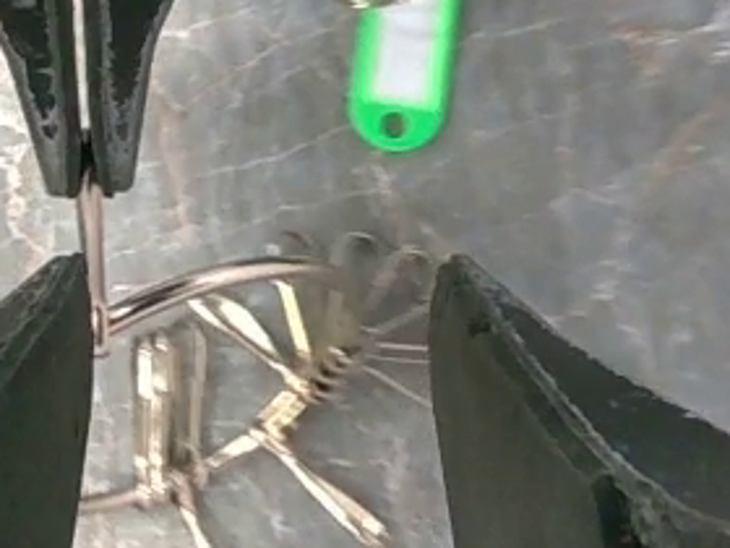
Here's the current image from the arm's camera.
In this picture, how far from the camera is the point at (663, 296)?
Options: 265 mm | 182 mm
265 mm
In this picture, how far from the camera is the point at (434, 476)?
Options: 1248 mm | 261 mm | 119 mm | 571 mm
261 mm
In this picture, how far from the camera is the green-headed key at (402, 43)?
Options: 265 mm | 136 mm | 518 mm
265 mm
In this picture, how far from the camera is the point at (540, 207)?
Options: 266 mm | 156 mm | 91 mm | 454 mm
266 mm
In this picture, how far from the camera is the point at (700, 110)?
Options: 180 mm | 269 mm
269 mm
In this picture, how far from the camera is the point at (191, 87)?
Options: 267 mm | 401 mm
267 mm
